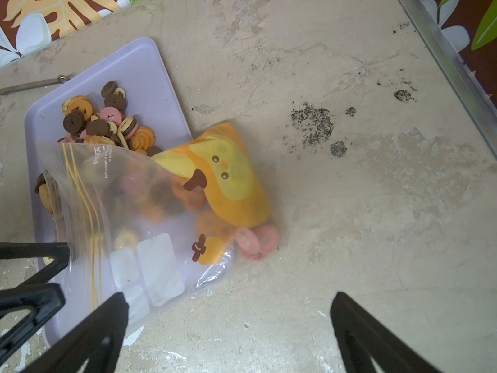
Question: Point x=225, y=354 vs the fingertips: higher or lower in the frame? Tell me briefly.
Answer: In the frame, point x=225, y=354 appears lower than the fingertips.

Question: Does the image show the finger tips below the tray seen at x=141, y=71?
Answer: Yes.

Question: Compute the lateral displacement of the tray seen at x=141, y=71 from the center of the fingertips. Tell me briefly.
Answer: Should be 146 millimeters left.

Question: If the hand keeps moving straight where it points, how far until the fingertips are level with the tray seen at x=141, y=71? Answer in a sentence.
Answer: It's 324 millimeters.

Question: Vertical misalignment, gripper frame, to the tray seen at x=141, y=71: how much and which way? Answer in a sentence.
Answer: The tray seen at x=141, y=71 is 92 millimeters up.

